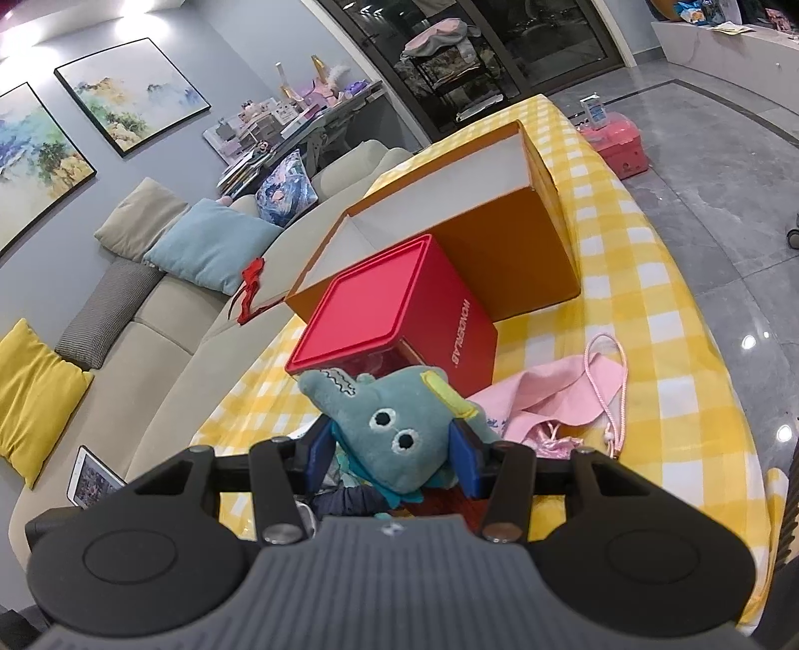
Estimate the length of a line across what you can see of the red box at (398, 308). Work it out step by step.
Physical size ~ 14.7 cm
Endpoints: (321, 299), (490, 320)
Size in pixels = sqrt((490 - 321)**2 + (320 - 299)**2) = 170 px
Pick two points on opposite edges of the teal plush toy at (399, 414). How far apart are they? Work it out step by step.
Physical size ~ 4.9 cm
Endpoints: (344, 450), (448, 384)
Size in pixels = sqrt((448 - 344)**2 + (450 - 384)**2) = 123 px
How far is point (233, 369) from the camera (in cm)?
71.7
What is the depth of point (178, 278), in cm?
121.8
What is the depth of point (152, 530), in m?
0.052
